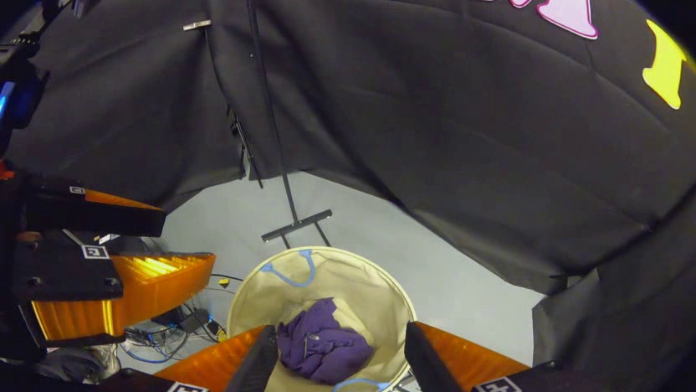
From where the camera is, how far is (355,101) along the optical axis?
2.662 ft

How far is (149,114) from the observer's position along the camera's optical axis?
0.852 metres

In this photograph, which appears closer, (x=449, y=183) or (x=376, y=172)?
(x=449, y=183)

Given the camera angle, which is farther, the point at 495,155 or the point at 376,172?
the point at 376,172

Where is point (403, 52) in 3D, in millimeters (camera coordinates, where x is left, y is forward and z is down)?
(-150, 603, -431)

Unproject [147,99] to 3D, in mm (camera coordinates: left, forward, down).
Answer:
(806, 796, -466)

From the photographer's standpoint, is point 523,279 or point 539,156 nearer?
point 539,156

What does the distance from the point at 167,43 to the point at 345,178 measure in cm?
99.1

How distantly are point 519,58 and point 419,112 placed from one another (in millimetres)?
353

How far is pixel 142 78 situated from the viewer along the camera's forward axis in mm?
716

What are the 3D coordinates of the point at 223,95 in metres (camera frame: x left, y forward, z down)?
(0.482, 0.906, -0.459)

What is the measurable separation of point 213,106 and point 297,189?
1.864 ft

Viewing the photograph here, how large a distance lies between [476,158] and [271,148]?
32.87 inches

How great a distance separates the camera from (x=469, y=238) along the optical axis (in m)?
0.976

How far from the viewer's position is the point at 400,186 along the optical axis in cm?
99.4

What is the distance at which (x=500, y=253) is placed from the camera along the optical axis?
0.933 meters

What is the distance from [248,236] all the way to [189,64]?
2.831 feet

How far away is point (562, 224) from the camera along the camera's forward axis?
667 millimetres

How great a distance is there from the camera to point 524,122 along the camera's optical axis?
0.549 meters

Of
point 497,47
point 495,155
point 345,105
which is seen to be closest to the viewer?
point 497,47

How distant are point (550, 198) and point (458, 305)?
0.594m

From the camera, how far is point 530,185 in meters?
0.663

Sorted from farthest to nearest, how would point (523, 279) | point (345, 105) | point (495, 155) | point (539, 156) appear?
point (523, 279), point (345, 105), point (495, 155), point (539, 156)
